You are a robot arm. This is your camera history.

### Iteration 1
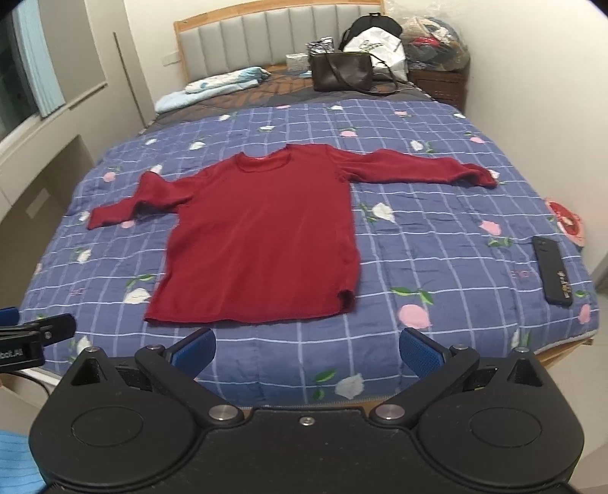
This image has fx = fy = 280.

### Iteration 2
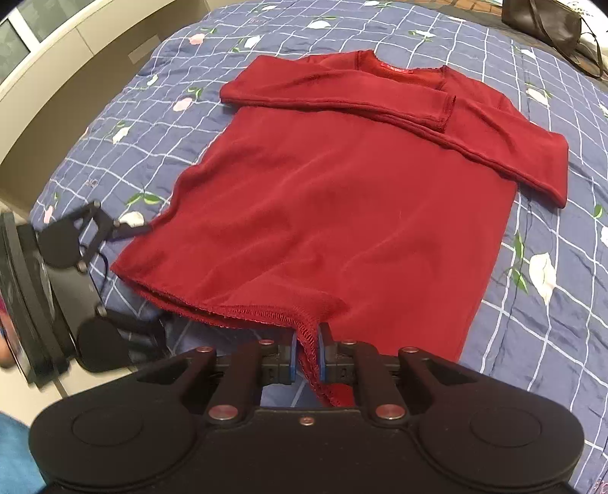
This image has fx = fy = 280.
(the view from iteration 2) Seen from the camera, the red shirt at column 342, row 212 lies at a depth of 11.3 inches.
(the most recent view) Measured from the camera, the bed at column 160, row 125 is 17.6 inches away.

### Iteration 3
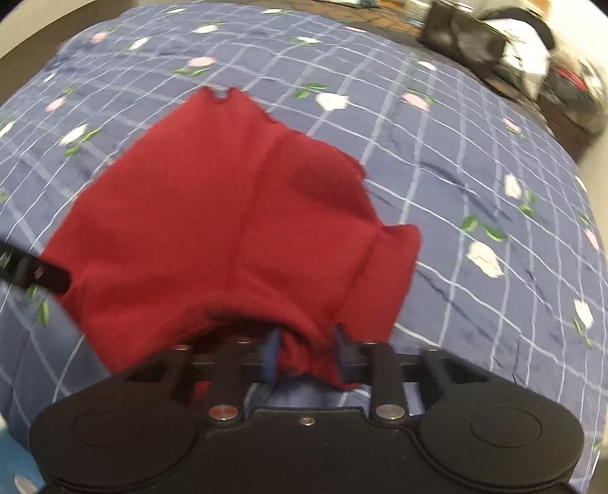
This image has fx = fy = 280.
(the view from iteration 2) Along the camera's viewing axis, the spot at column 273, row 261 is 11.0 inches out.
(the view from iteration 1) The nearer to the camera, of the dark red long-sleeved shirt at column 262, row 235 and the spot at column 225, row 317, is the spot at column 225, row 317.

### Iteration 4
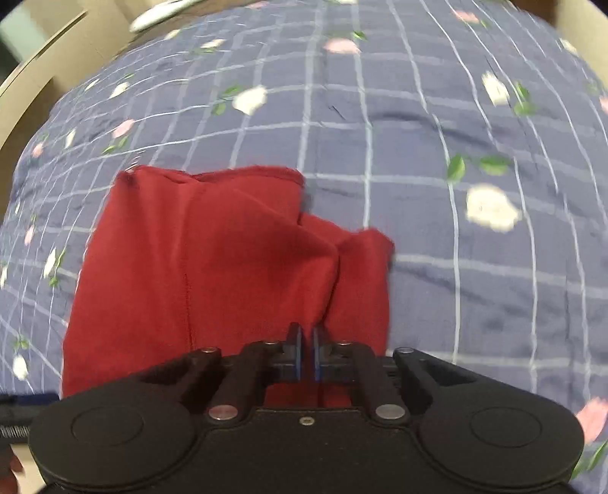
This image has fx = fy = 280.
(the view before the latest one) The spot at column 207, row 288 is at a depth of 6.0 inches.
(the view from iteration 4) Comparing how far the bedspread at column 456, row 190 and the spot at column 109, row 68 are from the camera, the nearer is the bedspread at column 456, row 190.
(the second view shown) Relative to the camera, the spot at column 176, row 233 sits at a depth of 12.4 inches.
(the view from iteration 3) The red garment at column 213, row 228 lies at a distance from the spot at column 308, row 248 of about 2.5 inches.
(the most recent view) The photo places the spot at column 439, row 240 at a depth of 7.8 inches.
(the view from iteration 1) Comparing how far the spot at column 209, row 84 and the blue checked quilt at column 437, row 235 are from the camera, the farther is the spot at column 209, row 84.
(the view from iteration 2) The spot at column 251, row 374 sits 2.9 inches from the camera.
